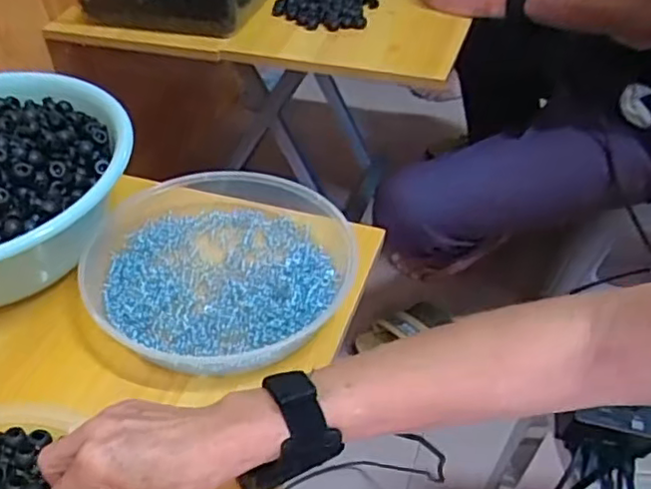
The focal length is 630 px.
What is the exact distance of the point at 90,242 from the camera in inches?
21.11

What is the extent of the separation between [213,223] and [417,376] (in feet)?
1.002

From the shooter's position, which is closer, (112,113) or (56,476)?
(56,476)

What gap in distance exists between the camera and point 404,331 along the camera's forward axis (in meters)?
1.115

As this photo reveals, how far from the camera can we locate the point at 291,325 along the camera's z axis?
49.4 centimetres

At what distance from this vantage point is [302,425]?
34.7 centimetres

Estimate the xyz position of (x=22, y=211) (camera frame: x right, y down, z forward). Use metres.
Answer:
(-0.249, -0.028, 0.483)

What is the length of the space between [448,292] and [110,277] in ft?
2.853

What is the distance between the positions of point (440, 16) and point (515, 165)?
0.239 metres

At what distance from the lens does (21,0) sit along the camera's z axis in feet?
2.868

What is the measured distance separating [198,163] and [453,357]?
51.89 inches

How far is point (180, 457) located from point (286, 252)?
10.41 inches

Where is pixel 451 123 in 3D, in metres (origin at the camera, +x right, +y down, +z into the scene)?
(0.284, -0.284, 1.687)

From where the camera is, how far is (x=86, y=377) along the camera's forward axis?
1.522 ft

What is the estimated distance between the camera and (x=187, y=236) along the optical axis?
0.584 metres

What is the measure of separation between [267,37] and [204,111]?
64.9cm

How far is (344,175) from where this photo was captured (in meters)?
1.430

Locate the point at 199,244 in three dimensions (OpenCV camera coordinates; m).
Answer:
(-0.121, 0.001, 0.581)

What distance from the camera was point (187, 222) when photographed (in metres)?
0.596
